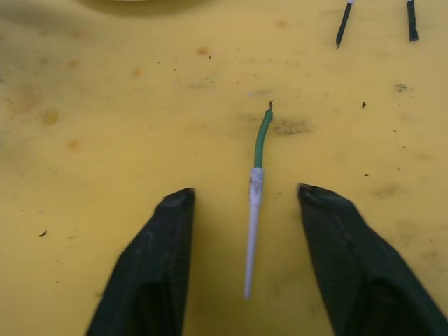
camera to the point at [46, 252] distance pls
Measure in cm. Answer in JSON.
=> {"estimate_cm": 9.3}
I'd like the distance from the camera to the point at [330, 170]. Measure in cm. Answer in JSON.
=> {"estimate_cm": 11.1}
does the green stick seen at [260, 143] exceed 20 cm in distance from the camera
Answer in JSON.
=> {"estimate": false}
At what distance from the camera does the point at [304, 208] appear, in cm? Answer in JSON.
=> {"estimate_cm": 8.8}
Please report the distance between the lens and the point at [369, 112]. Measure in cm. Answer in JSON.
=> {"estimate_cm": 12.7}
Which is farther away in this picture, the point at [287, 79] or the point at [417, 265]? Answer in JSON.
=> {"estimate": "point at [287, 79]"}
I need to know: is the point at [219, 78] over 7 cm from the camera? Answer in JSON.
=> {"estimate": true}
